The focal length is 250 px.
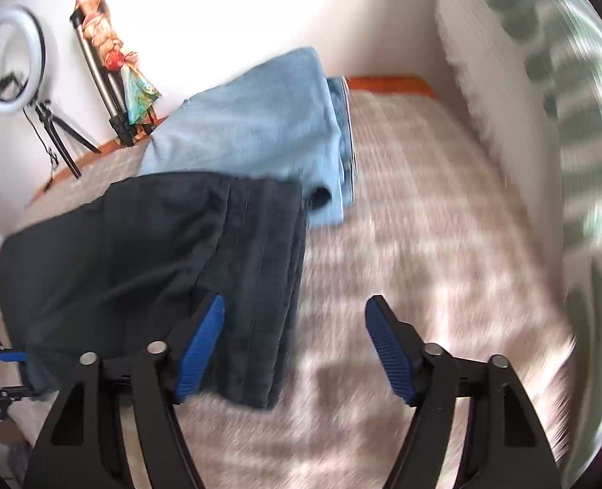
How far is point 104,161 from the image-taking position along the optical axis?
0.376 meters

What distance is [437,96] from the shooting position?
11.52 inches

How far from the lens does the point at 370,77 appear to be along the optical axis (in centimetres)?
35.1

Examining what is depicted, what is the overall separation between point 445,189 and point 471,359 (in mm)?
146

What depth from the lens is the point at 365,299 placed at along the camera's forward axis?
0.164m

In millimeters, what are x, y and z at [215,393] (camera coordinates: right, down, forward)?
(-58, 104, 145)

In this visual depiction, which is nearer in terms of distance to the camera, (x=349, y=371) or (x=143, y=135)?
(x=349, y=371)

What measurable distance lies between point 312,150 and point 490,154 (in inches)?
8.30

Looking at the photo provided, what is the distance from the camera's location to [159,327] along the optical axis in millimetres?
157

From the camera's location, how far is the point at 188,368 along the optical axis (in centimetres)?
6.9

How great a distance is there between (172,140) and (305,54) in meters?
0.196

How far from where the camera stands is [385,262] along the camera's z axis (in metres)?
0.175

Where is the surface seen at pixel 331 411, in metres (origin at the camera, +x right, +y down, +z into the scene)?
(0.020, 0.103, 0.130)

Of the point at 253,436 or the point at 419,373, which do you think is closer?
the point at 419,373

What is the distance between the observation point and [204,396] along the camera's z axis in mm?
147

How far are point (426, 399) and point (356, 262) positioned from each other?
0.425 feet

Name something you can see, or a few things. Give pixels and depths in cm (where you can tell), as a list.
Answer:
- ring light [13,56]
- bed cover [414,261]: 17.2 cm
- pants [148,261]: 17.4 cm

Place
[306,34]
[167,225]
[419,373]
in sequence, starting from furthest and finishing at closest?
1. [306,34]
2. [167,225]
3. [419,373]
